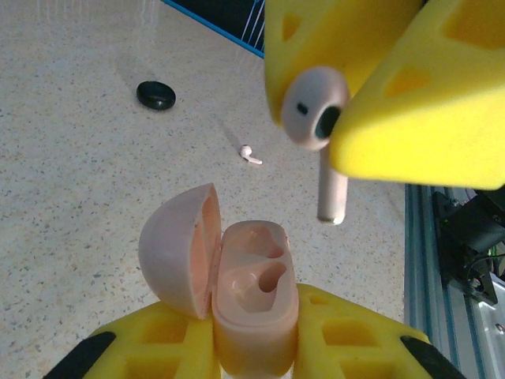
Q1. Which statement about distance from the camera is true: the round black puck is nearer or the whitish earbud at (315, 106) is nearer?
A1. the whitish earbud is nearer

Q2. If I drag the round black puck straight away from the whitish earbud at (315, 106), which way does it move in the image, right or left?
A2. left

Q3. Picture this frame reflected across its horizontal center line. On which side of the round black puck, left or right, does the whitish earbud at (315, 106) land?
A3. right

